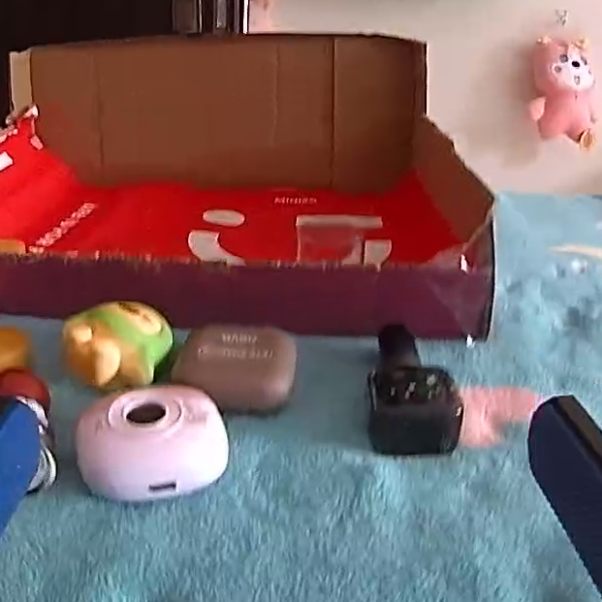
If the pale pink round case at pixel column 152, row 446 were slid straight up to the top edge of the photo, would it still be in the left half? Yes
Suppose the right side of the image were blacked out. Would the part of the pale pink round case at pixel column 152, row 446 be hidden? No
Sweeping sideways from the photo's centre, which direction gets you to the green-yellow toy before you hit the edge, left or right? Left
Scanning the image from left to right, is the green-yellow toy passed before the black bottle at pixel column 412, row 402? Yes
